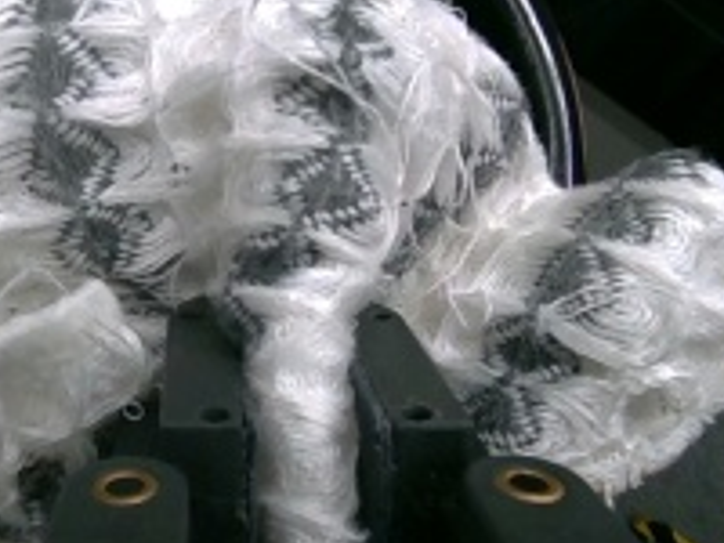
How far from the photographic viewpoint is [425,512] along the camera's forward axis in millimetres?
79

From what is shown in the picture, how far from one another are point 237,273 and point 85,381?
0.023 meters

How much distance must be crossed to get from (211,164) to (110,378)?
29mm

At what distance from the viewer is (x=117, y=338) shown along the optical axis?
0.305 feet

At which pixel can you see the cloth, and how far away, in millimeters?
[295, 175], 93 millimeters

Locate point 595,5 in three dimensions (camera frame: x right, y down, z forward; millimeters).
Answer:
(440, -515, 1658)

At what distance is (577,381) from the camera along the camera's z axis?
0.358ft

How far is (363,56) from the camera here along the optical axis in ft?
0.316

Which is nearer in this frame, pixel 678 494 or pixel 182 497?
pixel 182 497

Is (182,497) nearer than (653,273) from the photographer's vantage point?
Yes

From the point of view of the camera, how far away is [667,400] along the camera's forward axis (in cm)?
11.2

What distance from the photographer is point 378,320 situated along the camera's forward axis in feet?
0.327

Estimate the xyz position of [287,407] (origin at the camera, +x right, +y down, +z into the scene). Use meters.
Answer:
(-0.008, 0.015, 0.084)

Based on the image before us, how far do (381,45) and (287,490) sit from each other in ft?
0.176

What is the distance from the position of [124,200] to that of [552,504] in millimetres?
60

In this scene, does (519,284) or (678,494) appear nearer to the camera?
(519,284)

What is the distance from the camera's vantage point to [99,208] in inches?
3.78

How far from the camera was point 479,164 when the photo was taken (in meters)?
0.120
